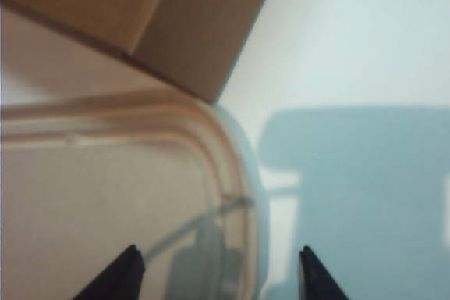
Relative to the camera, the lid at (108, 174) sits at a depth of 17.7 cm.
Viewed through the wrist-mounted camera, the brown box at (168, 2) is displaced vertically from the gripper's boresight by 5.5 cm up.
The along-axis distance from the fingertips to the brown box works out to 5.1 cm.
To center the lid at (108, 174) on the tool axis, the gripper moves 6.5 cm left and 3.4 cm down.
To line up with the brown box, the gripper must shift left.
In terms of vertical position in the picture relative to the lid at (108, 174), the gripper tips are further down.
